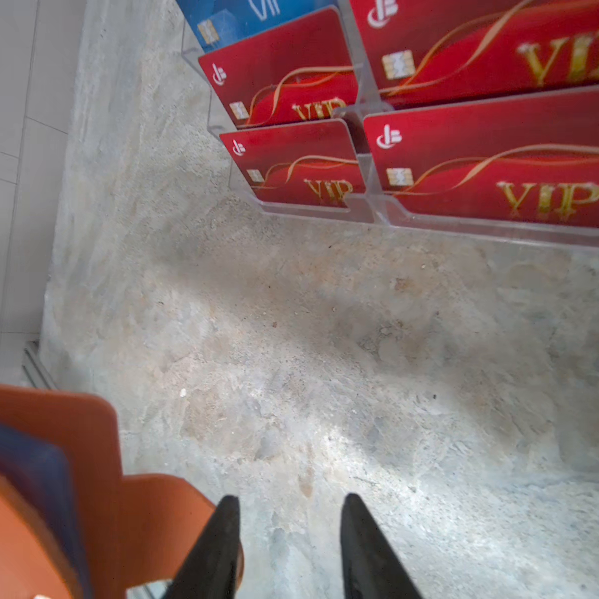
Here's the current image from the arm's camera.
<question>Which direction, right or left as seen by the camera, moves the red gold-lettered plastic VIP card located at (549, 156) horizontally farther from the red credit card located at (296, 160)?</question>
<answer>right</answer>
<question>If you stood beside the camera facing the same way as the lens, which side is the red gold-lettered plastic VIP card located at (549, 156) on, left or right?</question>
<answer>right</answer>
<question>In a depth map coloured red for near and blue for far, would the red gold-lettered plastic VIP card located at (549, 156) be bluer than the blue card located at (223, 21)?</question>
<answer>no</answer>
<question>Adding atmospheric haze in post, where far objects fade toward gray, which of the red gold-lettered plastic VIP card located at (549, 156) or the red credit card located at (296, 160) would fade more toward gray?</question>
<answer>the red credit card</answer>
